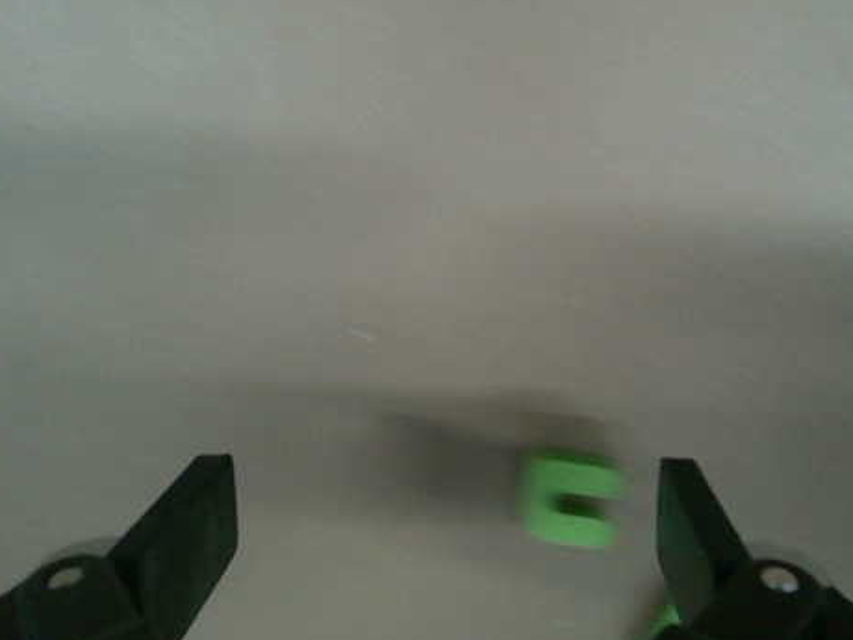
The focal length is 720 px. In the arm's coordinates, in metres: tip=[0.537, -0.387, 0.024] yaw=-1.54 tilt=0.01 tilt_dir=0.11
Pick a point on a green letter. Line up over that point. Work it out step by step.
Green letter: at (568, 499)
Going straight down, the gripper lands at: (454, 445)
Gap right in the picture ~ 0.031 m
Gap up in the picture ~ -0.016 m
Picture right, in the arm's axes = (cos(yaw), sin(yaw)) = (cos(-1.54), sin(-1.54)) = (0.031, -1.000)
Picture up, in the arm's axes = (-sin(yaw), cos(yaw)) = (1.000, 0.031)
Move = gap right * picture right + gap up * picture up = 0.031 * (0.031, -1.000) + (-0.016) * (1.000, 0.031) = (-0.015, -0.031) m
New position = tip + move = (0.537, -0.387) + (-0.015, -0.031) = (0.522, -0.418) m
Distance to move = sqrt((-0.015)**2 + (-0.031)**2) = 0.034 m
Lined up before moving (within 0.02 m)? 0.034 >= 0.02, so no
